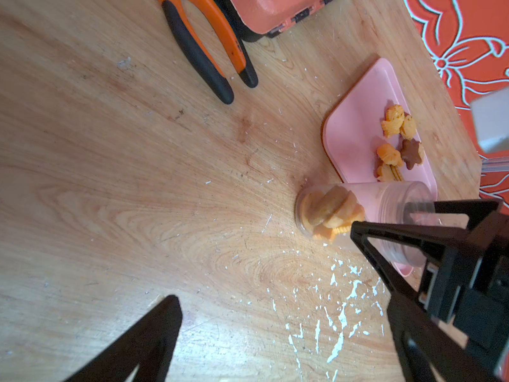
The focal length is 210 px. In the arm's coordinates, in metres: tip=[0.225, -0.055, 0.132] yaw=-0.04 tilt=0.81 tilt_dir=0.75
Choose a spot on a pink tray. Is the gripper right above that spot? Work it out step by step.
Pink tray: pixel (354, 139)
Where the gripper would land: (203, 253)
Gap right in the picture ≈ 0.213 m
Gap up in the picture ≈ 0.129 m
Picture right, in the arm's axes = (cos(yaw), sin(yaw)) = (cos(-0.04), sin(-0.04)) = (0.999, -0.040)
Picture up, in the arm's axes = (-sin(yaw), cos(yaw)) = (0.040, 0.999)
Move = gap right · picture right + gap up · picture up = 0.213 · (0.999, -0.040) + 0.129 · (0.040, 0.999) = (0.218, 0.120) m
Target = tip + move = (0.225, -0.055) + (0.218, 0.120) = (0.443, 0.065) m
Length of the move = √(0.218² + 0.120²) = 0.249 m
Lined up (within 0.02 m)? 0.249 ≥ 0.02, so no
